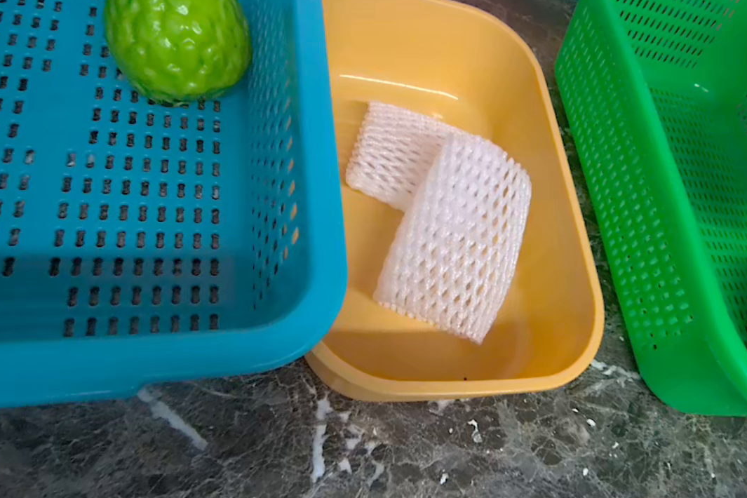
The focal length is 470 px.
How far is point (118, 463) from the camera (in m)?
0.210
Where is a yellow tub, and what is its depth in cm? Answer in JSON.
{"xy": [420, 52], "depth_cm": 33.2}
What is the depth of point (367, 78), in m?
0.337
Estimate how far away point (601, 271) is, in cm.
35.0
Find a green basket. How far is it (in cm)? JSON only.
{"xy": [696, 55], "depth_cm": 46.2}
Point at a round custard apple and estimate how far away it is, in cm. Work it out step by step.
Position in the image: (177, 29)
Opposite edges: (105, 36), (242, 11)
Apparent size = √((242 - 105)² + (36 - 11)²) = 139 px
True size ≈ 7.0 cm
Depth = focal length · true size / apparent size = 470 · 7.0 / 139 = 23.7 cm
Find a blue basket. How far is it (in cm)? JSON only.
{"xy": [31, 237], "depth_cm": 23.2}
